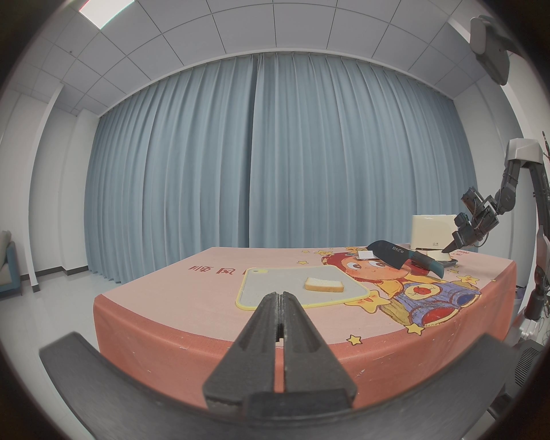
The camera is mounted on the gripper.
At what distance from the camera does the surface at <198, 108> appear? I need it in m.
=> 1.261 m.
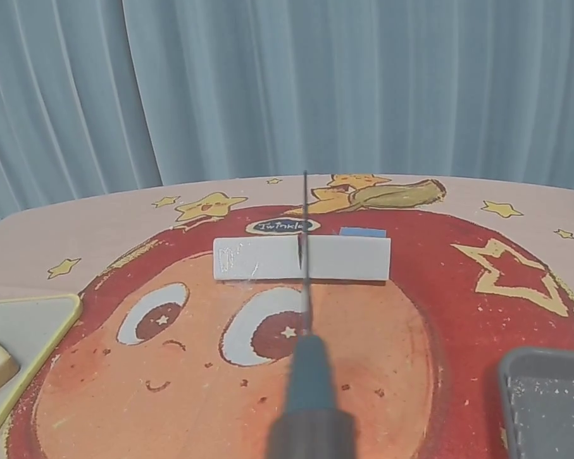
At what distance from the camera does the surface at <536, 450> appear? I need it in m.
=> 0.086 m.
